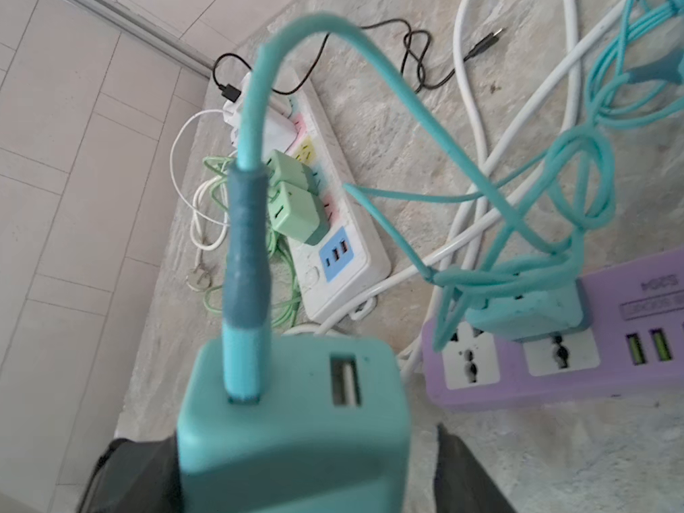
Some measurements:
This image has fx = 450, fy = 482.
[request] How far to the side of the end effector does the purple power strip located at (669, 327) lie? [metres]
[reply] 0.156 metres to the right or so.
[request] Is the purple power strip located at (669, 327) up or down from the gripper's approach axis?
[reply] It's down in the gripper's frame.
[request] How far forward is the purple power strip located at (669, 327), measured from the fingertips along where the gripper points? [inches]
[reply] About 3.5 inches.
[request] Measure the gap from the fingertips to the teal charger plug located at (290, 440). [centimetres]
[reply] Close to 2.5 centimetres.
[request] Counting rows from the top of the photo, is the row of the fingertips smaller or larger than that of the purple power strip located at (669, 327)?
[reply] The row number is larger for the fingertips.
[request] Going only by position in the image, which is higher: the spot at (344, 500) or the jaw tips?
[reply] In the image, the jaw tips appear higher than the spot at (344, 500).
